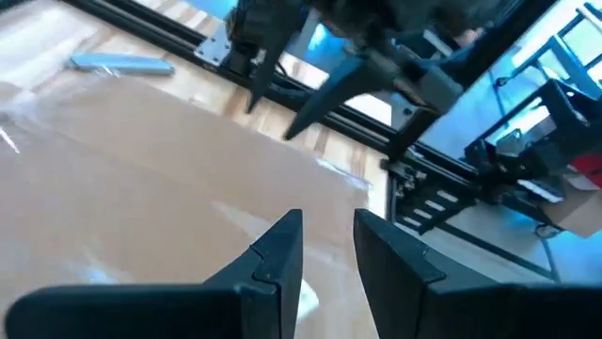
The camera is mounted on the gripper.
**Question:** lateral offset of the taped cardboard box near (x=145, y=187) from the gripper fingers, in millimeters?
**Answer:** 231 millimeters to the left

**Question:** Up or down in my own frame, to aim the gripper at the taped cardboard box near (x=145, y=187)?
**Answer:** down

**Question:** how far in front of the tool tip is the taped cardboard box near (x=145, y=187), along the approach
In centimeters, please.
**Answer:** 29.1 centimeters

